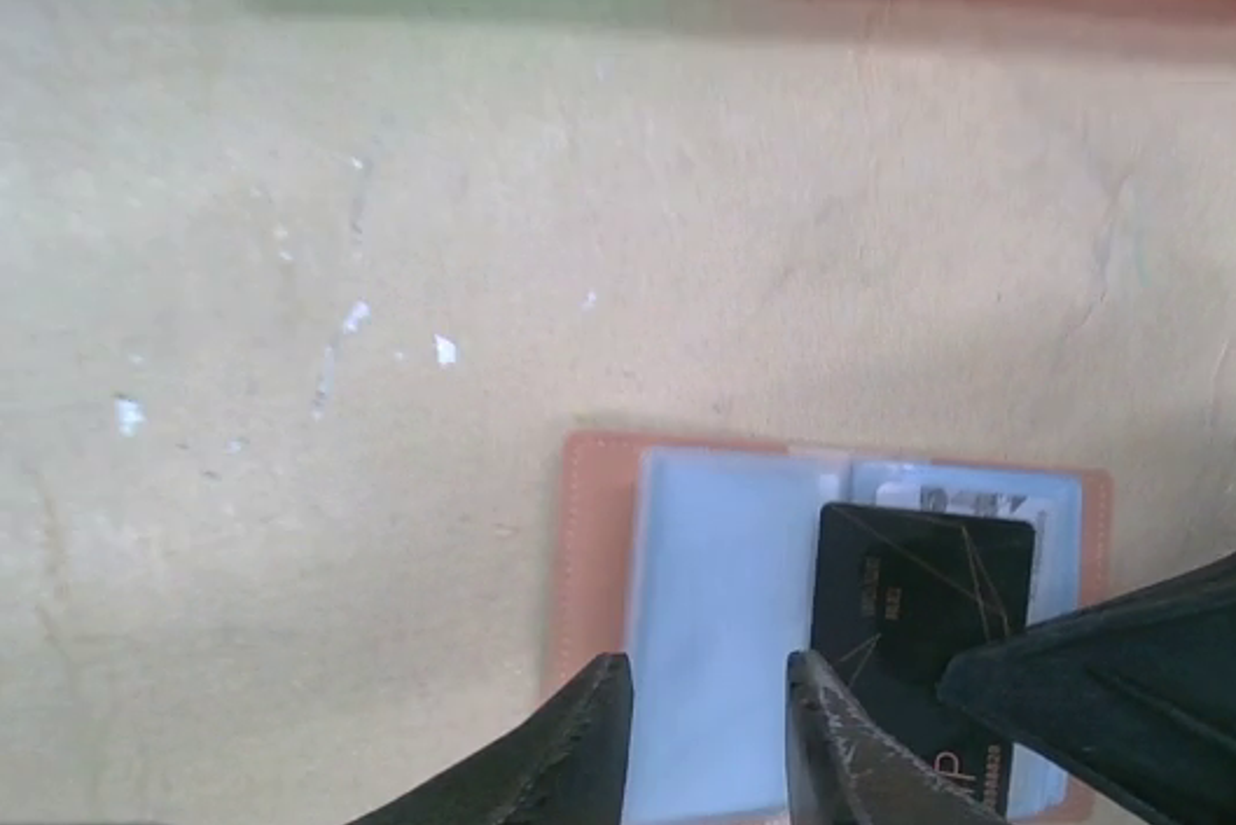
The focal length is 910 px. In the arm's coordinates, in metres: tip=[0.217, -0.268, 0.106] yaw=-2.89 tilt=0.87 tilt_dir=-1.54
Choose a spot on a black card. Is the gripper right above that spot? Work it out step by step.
Black card: at (921, 594)
Spot straight below the gripper: (636, 620)
Gap right in the image ≈ 0.073 m
Gap up in the image ≈ 0.006 m
Image right, in the arm's axes = (cos(yaw), sin(yaw)) = (cos(-2.89), sin(-2.89)) = (-0.969, -0.249)
Image up, in the arm's axes = (-sin(yaw), cos(yaw)) = (0.249, -0.969)
Move = gap right × image right + gap up × image up = 0.073 × (-0.969, -0.249) + 0.006 × (0.249, -0.969) = (-0.069, -0.024) m
Goal = tip + move = (0.217, -0.268) + (-0.069, -0.024) = (0.148, -0.292) m
Length of the move = √((-0.069)² + (-0.024)²) = 0.073 m
Lined up (within 0.02 m)? 0.073 ≥ 0.02, so no
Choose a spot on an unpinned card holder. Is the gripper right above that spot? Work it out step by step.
Unpinned card holder: at (688, 618)
Spot straight below the gripper: (636, 620)
Gap right in the image ≈ 0.013 m
Gap up in the image ≈ 0.000 m
Image right, in the arm's axes = (cos(yaw), sin(yaw)) = (cos(-2.89), sin(-2.89)) = (-0.969, -0.249)
Image up, in the arm's axes = (-sin(yaw), cos(yaw)) = (0.249, -0.969)
Move = gap right × image right + gap up × image up = 0.013 × (-0.969, -0.249) + 0.000 × (0.249, -0.969) = (-0.013, -0.003) m
Goal = tip + move = (0.217, -0.268) + (-0.013, -0.003) = (0.204, -0.271) m
Length of the move = √((-0.013)² + (-0.003)²) = 0.013 m
Lined up (within 0.02 m)? 0.013 < 0.02, so yes
